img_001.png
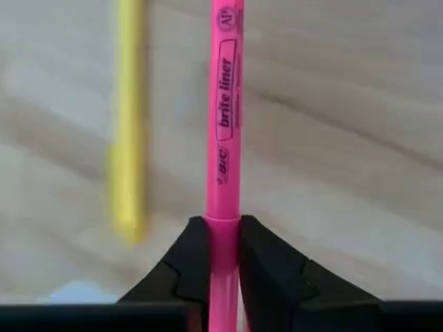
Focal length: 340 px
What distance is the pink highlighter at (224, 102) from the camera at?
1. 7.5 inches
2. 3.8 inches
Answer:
2
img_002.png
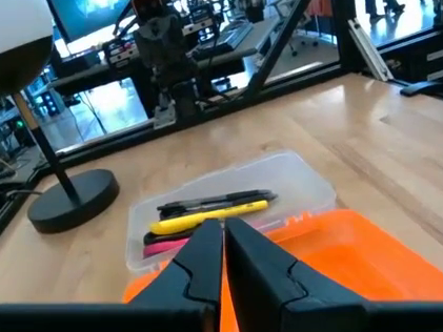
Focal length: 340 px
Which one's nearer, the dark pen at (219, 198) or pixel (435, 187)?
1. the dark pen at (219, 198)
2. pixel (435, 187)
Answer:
2
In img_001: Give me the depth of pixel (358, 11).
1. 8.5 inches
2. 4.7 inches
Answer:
2
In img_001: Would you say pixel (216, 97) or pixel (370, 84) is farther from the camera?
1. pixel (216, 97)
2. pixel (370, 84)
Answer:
2
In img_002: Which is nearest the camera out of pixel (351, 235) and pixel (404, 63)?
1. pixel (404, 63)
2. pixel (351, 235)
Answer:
2
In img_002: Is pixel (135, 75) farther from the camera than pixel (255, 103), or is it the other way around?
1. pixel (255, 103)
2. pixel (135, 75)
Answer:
2
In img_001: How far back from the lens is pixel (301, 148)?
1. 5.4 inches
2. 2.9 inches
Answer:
1
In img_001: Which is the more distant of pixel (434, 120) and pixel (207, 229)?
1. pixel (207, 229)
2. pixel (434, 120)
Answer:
2
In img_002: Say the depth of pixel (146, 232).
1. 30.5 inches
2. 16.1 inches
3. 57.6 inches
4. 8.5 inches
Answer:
2
